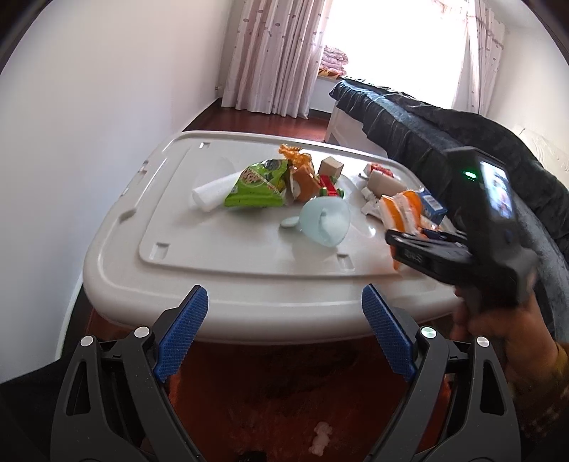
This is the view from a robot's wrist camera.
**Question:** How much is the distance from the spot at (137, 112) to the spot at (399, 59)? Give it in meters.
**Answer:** Roughly 2.596 m.

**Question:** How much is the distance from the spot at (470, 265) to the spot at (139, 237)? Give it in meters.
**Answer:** Roughly 0.327 m.

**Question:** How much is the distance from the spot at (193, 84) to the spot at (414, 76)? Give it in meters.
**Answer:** Roughly 2.446 m.

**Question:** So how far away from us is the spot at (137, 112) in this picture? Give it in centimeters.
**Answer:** Roughly 55.6 cm.

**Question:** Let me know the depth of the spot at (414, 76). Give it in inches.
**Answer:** Roughly 70.6 in.

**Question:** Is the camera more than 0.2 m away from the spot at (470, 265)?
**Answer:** No.

